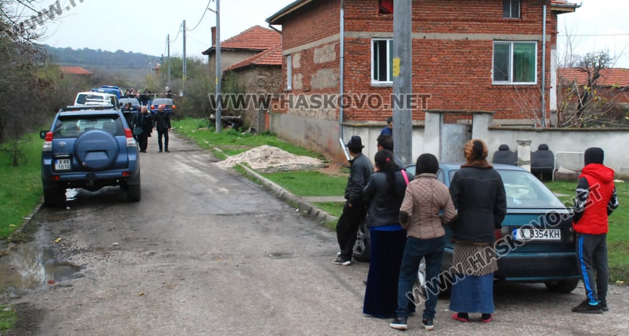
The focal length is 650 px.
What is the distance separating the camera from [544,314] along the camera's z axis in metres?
6.47

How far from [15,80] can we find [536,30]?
15.2 metres

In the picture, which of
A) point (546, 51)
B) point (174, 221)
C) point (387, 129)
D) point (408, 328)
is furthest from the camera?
point (546, 51)

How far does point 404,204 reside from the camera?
5895 millimetres

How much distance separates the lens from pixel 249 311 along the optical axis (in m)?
6.44

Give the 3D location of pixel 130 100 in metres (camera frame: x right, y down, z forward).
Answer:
(-11.18, -4.07, 39.50)

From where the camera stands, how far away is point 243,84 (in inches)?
1359

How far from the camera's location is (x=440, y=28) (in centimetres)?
1972

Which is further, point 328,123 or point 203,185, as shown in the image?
point 328,123

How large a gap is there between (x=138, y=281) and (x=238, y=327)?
220cm

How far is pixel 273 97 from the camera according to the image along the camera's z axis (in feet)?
101

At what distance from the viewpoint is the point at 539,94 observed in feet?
67.7

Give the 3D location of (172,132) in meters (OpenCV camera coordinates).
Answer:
(-8.10, -2.03, 37.16)

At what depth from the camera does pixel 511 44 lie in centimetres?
2041

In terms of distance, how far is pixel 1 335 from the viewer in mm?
5766

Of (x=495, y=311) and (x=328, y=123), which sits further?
(x=328, y=123)

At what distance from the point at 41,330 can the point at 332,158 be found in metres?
15.3

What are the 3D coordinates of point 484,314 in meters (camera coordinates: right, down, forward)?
(1.62, 1.39, 6.18)

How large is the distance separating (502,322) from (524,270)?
2.04 ft

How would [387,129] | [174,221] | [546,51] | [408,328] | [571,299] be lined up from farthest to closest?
[546,51]
[387,129]
[174,221]
[571,299]
[408,328]

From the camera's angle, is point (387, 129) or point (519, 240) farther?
point (387, 129)

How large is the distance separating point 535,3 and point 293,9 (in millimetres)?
8213

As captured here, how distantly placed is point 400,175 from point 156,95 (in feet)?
186
